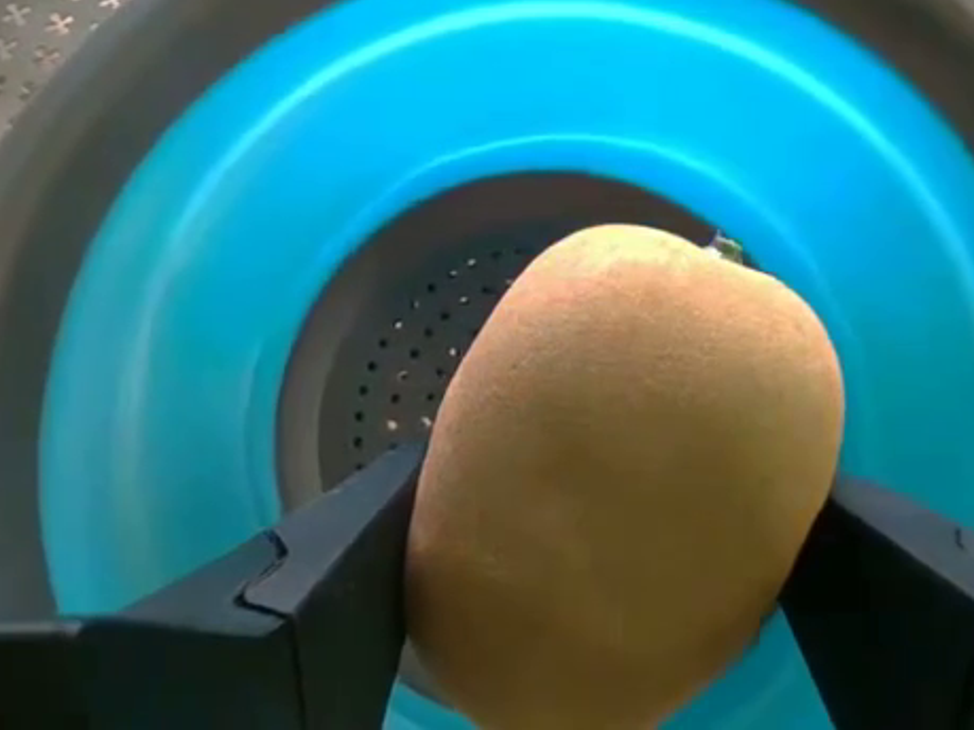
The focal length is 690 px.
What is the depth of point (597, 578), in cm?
7.5
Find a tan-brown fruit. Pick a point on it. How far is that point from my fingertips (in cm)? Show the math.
Where the fingertips would meet: pixel (603, 465), depth: about 10.9 cm
Tan-brown fruit: pixel (618, 455), depth: about 7.4 cm
Ahead = object depth - fingertip depth = 7.4 - 10.9 = -3.5 cm
Right of the fingertips: about -0.2 cm
Down from the fingertips: about -0.7 cm
Straight-line distance = sqrt(ahead^2 + right^2 + down^2) = sqrt((-3.5)^2 + (-0.2)^2 + (-0.7)^2) = 3.6 cm
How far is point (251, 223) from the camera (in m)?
0.137
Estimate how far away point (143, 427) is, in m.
0.121
